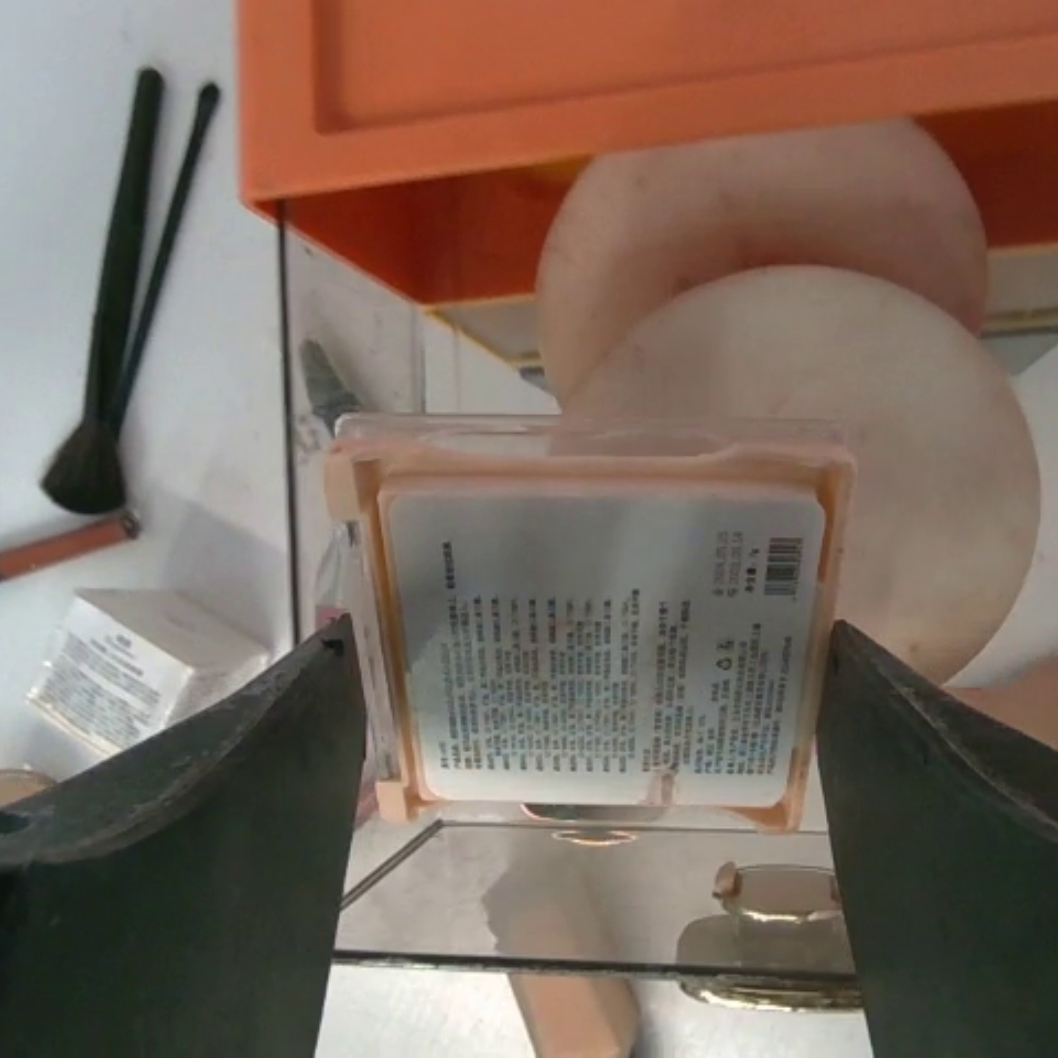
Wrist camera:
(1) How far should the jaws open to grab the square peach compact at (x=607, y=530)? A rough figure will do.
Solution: 6 cm
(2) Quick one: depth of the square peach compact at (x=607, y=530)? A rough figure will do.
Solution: 12 cm
